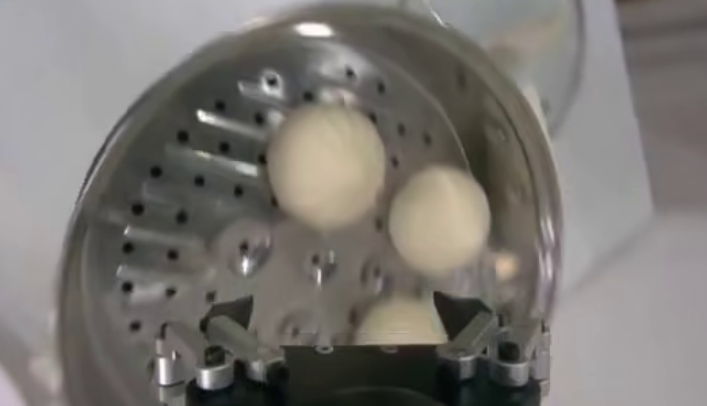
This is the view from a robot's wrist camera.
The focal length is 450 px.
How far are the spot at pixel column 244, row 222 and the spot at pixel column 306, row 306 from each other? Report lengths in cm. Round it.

Around 8 cm, point to point.

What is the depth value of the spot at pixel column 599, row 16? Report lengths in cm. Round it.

Its depth is about 60 cm.

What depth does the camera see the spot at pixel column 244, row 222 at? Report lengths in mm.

279 mm from the camera.

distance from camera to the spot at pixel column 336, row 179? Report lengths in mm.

Approximately 258 mm.

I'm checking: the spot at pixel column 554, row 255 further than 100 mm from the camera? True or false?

True.

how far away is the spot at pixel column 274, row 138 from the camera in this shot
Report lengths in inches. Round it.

Somewhere near 11 in.

